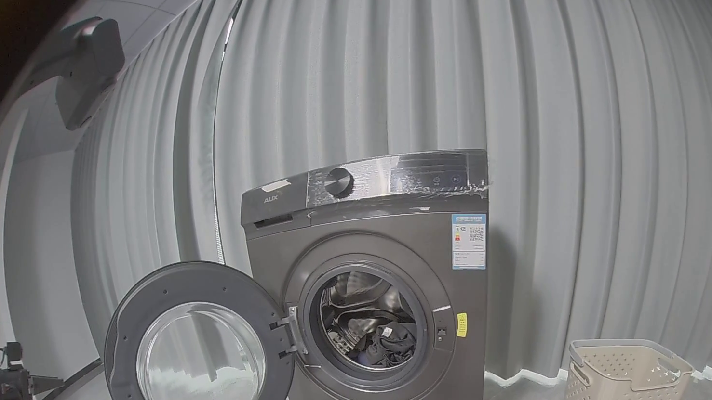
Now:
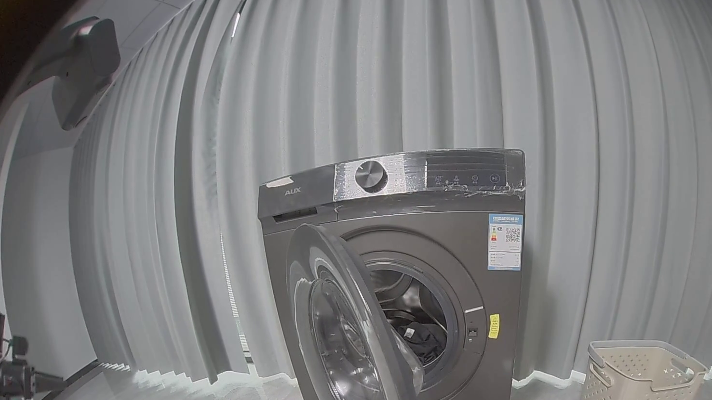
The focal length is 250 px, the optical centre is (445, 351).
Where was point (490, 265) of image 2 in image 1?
[455, 265]
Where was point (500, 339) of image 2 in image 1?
[469, 338]
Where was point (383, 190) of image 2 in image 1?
[351, 196]
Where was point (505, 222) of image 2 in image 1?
[468, 221]
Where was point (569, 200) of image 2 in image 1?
[553, 199]
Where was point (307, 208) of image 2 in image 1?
[284, 214]
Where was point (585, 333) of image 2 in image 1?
[572, 332]
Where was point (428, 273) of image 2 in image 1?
[397, 274]
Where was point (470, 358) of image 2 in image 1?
[440, 356]
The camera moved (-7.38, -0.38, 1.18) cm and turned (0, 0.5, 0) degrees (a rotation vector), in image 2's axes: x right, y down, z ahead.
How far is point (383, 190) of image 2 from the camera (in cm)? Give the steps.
In image 1: (351, 196)
Lens distortion: too large to triangulate
Depth by eye: about 42.3 cm
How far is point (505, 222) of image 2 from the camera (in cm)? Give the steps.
In image 1: (468, 221)
Lens distortion: too large to triangulate
Depth by eye: about 44.3 cm
